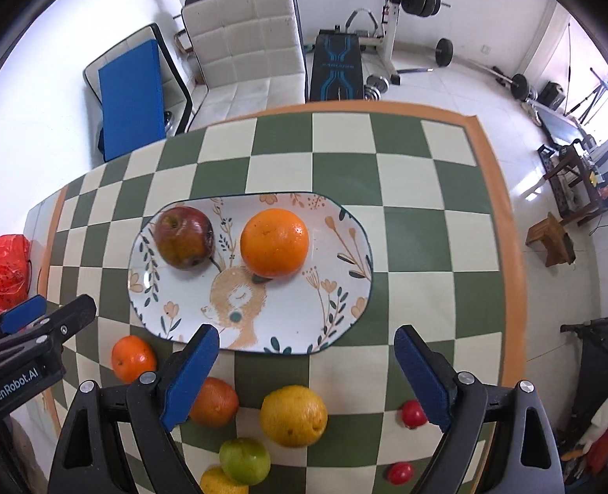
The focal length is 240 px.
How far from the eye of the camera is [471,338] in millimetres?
212

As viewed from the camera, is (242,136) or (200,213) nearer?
(200,213)

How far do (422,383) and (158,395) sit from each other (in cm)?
9.9

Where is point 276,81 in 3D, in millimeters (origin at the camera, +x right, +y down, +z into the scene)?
(-103, -636, 762)

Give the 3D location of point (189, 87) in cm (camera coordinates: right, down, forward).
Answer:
(-87.6, -124.5, 140.3)

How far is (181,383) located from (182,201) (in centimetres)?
23.6

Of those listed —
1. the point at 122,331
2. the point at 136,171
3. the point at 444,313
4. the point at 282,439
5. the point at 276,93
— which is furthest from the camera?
the point at 276,93

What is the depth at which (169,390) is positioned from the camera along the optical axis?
0.063m

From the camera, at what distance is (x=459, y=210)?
0.837 ft

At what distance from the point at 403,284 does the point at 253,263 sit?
15.4 centimetres

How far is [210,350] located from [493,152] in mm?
434

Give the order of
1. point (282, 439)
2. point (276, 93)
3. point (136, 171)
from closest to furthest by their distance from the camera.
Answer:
point (282, 439) → point (136, 171) → point (276, 93)

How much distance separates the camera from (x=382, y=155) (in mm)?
283

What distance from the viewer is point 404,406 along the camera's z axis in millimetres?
199

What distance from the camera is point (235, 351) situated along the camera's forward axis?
0.769ft

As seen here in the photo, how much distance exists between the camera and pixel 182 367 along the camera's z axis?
3.00 inches

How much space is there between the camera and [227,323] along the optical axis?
232mm

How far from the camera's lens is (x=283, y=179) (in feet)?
0.933

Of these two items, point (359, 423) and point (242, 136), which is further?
point (242, 136)

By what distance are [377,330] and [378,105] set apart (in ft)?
1.032

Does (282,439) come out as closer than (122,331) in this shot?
Yes

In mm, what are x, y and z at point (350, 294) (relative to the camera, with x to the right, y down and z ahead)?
(45, 45, 223)

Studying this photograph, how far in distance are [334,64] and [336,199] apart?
1351mm
